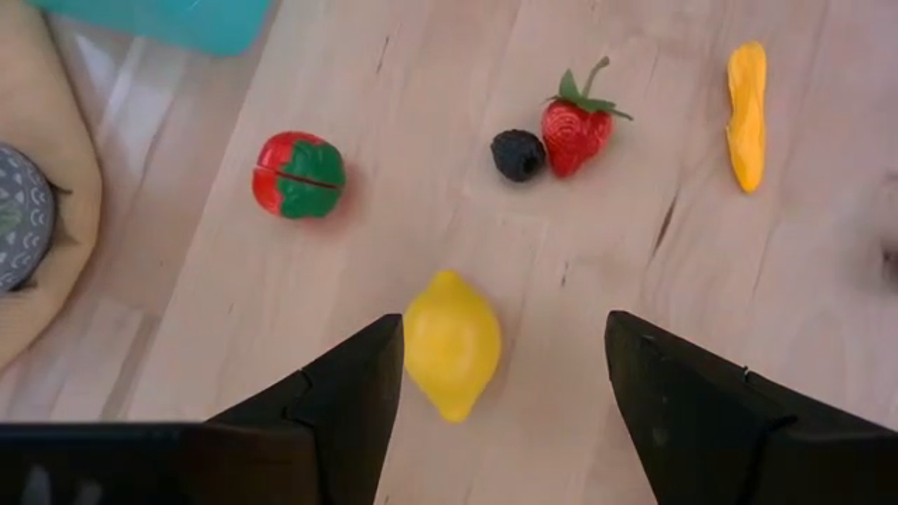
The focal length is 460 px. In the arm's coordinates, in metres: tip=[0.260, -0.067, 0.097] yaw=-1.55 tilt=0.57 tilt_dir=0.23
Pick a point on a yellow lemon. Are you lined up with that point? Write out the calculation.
Yellow lemon: at (449, 344)
Where the gripper would land: (505, 344)
Gap right in the picture ~ -0.022 m
Gap up in the picture ~ -0.001 m
Picture right, in the arm's axes = (cos(yaw), sin(yaw)) = (cos(-1.55), sin(-1.55)) = (0.021, -1.000)
Picture up, in the arm's axes = (-sin(yaw), cos(yaw)) = (1.000, 0.021)
Move = gap right * picture right + gap up * picture up = -0.022 * (0.021, -1.000) + (-0.001) * (1.000, 0.021) = (-0.001, 0.022) m
New position = tip + move = (0.260, -0.067) + (-0.001, 0.022) = (0.259, -0.045) m
Distance to move = sqrt((-0.001)**2 + 0.022**2) = 0.022 m
Lined up (within 0.02 m)? 0.022 >= 0.02, so no
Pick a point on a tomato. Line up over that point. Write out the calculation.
Tomato: at (298, 174)
Where the gripper would land: (505, 344)
Gap right in the picture ~ -0.090 m
Gap up in the picture ~ 0.075 m
Picture right, in the arm's axes = (cos(yaw), sin(yaw)) = (cos(-1.55), sin(-1.55)) = (0.021, -1.000)
Picture up, in the arm's axes = (-sin(yaw), cos(yaw)) = (1.000, 0.021)
Move = gap right * picture right + gap up * picture up = -0.090 * (0.021, -1.000) + 0.075 * (1.000, 0.021) = (0.073, 0.092) m
New position = tip + move = (0.260, -0.067) + (0.073, 0.092) = (0.333, 0.025) m
Distance to move = sqrt(0.073**2 + 0.092**2) = 0.117 m
Lined up to begin with (within 0.02 m)? 0.117 >= 0.02, so no
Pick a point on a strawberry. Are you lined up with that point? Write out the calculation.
Strawberry: at (575, 124)
Where the gripper would land: (505, 344)
Gap right in the picture ~ 0.034 m
Gap up in the picture ~ 0.094 m
Picture right, in the arm's axes = (cos(yaw), sin(yaw)) = (cos(-1.55), sin(-1.55)) = (0.021, -1.000)
Picture up, in the arm's axes = (-sin(yaw), cos(yaw)) = (1.000, 0.021)
Move = gap right * picture right + gap up * picture up = 0.034 * (0.021, -1.000) + 0.094 * (1.000, 0.021) = (0.095, -0.032) m
New position = tip + move = (0.260, -0.067) + (0.095, -0.032) = (0.355, -0.099) m
Distance to move = sqrt(0.095**2 + (-0.032)**2) = 0.100 m
Lined up (within 0.02 m)? 0.100 >= 0.02, so no
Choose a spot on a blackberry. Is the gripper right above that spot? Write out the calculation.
Blackberry: at (518, 156)
Where the gripper would land: (505, 344)
Gap right in the picture ~ 0.008 m
Gap up in the picture ~ 0.086 m
Picture right, in the arm's axes = (cos(yaw), sin(yaw)) = (cos(-1.55), sin(-1.55)) = (0.021, -1.000)
Picture up, in the arm's axes = (-sin(yaw), cos(yaw)) = (1.000, 0.021)
Move = gap right * picture right + gap up * picture up = 0.008 * (0.021, -1.000) + 0.086 * (1.000, 0.021) = (0.086, -0.006) m
New position = tip + move = (0.260, -0.067) + (0.086, -0.006) = (0.346, -0.073) m
Distance to move = sqrt(0.086**2 + (-0.006)**2) = 0.086 m
Lined up (within 0.02 m)? 0.086 >= 0.02, so no
